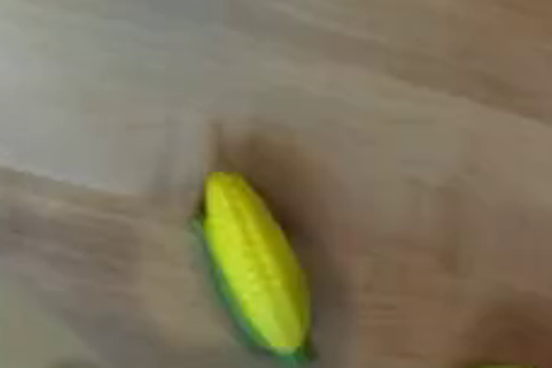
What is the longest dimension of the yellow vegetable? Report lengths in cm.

8.8 cm

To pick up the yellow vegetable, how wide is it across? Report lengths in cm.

3.6 cm

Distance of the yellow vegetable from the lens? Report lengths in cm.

37.6 cm

